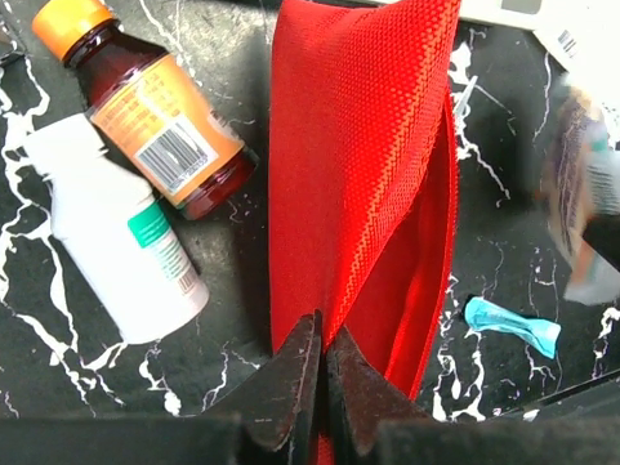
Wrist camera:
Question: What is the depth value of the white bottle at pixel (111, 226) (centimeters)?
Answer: 20.8

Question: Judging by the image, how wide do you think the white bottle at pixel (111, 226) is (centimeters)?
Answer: 4.2

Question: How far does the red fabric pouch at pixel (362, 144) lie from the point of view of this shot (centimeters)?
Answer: 11.4

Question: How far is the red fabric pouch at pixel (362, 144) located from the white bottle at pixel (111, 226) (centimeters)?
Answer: 13.6

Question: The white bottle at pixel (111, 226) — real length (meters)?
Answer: 0.097

